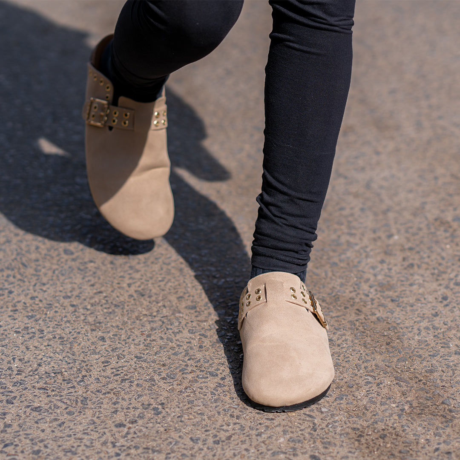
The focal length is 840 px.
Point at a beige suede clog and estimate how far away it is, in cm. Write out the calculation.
Pixel: (126, 156)
Edge pixels: (99, 44), (148, 238)
Size in the image = sqrt((148 - 99)^2 + (238 - 44)^2) = 200 px
Real size: about 24.6 cm
Distance = focal length * real size / size in the image = 840 * 24.6 / 200 = 103.3 cm
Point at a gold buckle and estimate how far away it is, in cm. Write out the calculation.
Pixel: (316, 310)
Edge pixels: (309, 291), (325, 327)
Size in the image = sqrt((325 - 309)^2 + (327 - 291)^2) = 39 px
Real size: about 4.3 cm
Distance = focal length * real size / size in the image = 840 * 4.3 / 39 = 92.6 cm
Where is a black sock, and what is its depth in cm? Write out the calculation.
Pixel: (125, 86)
Edge pixels: (101, 63), (155, 99)
Size in the image = sqrt((155 - 101)^2 + (99 - 63)^2) = 65 px
Real size: about 7.8 cm
Distance = focal length * real size / size in the image = 840 * 7.8 / 65 = 100.8 cm
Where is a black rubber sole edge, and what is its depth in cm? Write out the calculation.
Pixel: (289, 407)
Edge pixels: (254, 408), (326, 393)
Size in the image = sqrt((326 - 254)^2 + (408 - 393)^2) = 74 px
Real size: about 7.3 cm
Distance = focal length * real size / size in the image = 840 * 7.3 / 74 = 82.9 cm
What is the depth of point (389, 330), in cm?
98.0
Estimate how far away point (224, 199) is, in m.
1.244
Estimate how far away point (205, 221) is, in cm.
118.9
